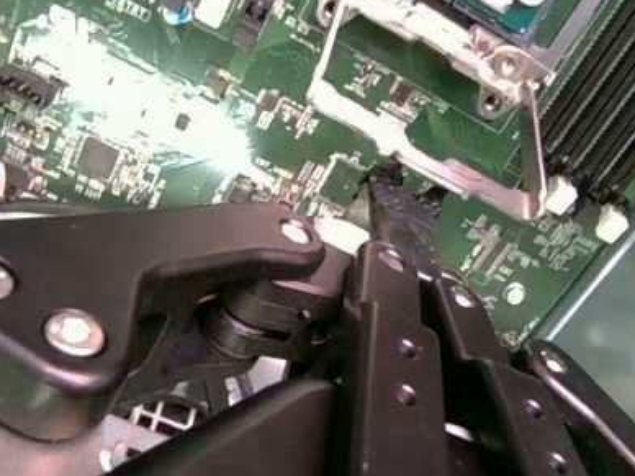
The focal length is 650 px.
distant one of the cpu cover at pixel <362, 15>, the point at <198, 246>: The cpu cover at pixel <362, 15>.
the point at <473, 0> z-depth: 18.2cm.
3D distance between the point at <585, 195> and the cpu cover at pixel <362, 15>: 8.7cm.
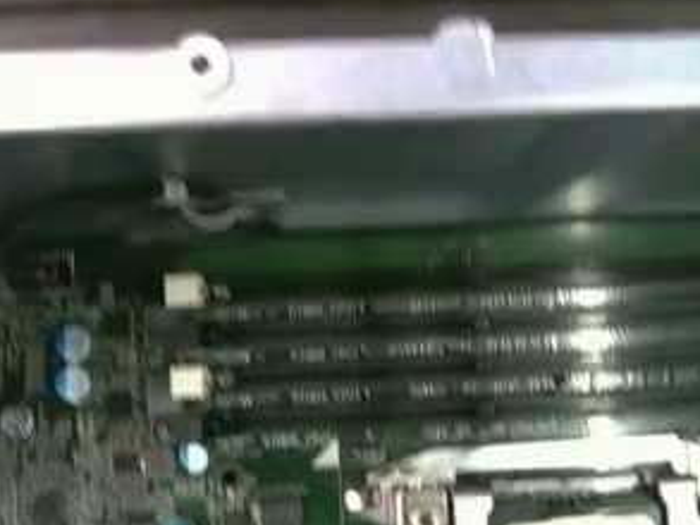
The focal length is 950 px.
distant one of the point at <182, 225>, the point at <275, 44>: The point at <182, 225>.
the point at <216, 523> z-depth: 22.1cm.
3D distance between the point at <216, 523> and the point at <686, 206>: 13.5cm.
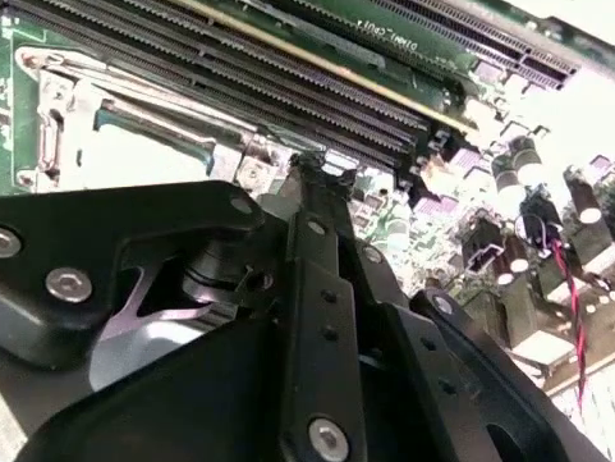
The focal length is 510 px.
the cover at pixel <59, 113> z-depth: 16.9cm.
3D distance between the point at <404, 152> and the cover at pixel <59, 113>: 11.8cm.
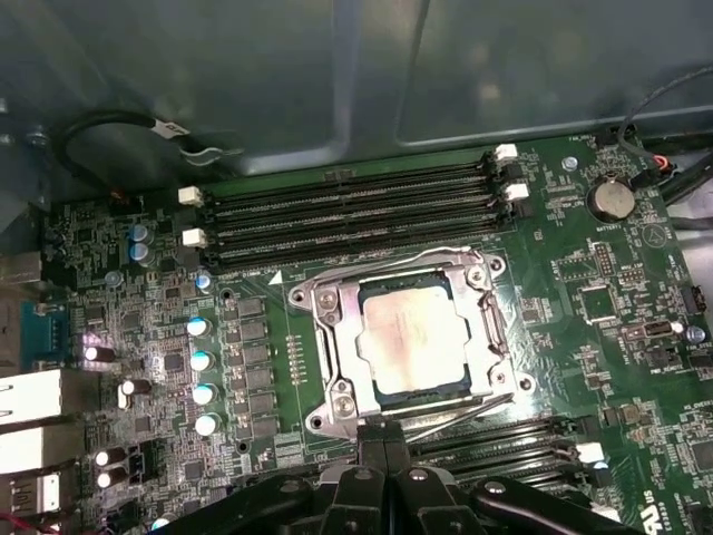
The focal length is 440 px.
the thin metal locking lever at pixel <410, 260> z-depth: 20.5cm.
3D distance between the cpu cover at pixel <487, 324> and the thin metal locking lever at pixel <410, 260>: 4.5cm.
